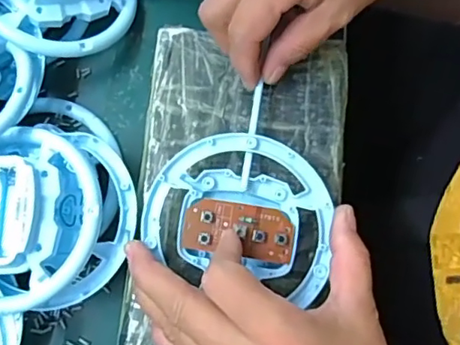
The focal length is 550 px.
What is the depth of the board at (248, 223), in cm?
30.9
